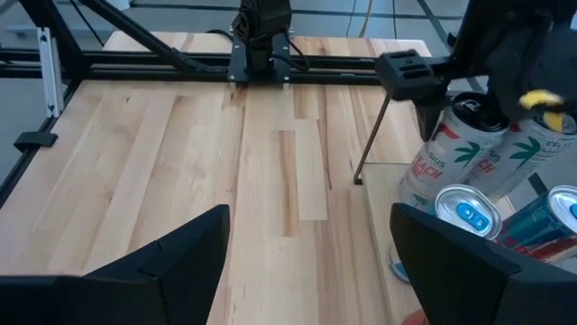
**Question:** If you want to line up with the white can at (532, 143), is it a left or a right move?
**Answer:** right

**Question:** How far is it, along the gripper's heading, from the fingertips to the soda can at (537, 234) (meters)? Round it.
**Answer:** 0.12 m

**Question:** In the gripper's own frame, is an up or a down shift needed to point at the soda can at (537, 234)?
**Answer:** down

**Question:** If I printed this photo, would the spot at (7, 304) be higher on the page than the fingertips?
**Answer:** no

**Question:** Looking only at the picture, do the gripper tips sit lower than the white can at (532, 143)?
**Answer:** yes

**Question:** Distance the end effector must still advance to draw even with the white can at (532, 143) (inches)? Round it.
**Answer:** 7 in

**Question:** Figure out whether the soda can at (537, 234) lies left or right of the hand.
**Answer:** right

